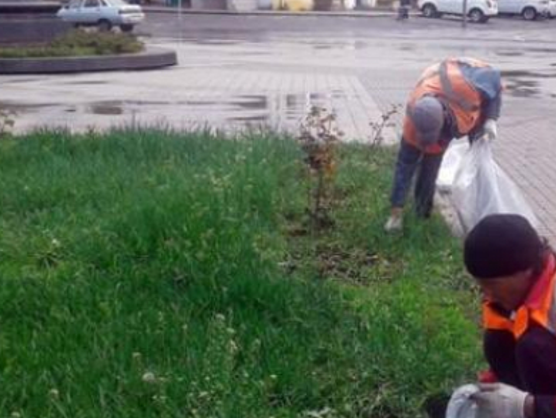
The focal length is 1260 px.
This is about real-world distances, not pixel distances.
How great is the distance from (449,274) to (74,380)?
111 inches

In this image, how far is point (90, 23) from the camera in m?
47.4

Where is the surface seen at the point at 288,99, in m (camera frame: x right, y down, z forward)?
(0.16, -1.61, 18.65)

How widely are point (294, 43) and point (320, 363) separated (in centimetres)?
3288

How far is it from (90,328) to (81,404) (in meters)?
0.88

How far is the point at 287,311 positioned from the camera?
5.62 metres

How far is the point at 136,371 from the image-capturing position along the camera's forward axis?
4.63 metres

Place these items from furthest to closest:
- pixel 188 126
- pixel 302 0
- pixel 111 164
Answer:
pixel 302 0 → pixel 188 126 → pixel 111 164

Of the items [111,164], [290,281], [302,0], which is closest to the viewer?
[290,281]

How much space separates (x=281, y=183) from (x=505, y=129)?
662cm

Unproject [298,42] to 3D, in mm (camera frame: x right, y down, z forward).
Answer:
(640, -5062, 38577)

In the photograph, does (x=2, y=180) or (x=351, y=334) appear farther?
(x=2, y=180)

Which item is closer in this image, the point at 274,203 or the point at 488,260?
the point at 488,260

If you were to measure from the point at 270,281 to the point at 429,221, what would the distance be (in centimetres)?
247

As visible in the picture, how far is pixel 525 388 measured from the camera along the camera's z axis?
391 centimetres

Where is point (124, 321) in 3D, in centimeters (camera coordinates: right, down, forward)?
(-64, 47, 530)

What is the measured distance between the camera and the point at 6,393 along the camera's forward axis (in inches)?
179

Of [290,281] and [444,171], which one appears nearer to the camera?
[290,281]

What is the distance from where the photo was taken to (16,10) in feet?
73.6

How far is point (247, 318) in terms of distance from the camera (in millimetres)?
5490

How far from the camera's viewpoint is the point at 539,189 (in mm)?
10462

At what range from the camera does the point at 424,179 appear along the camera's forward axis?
8122 millimetres

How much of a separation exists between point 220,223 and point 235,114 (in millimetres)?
9454
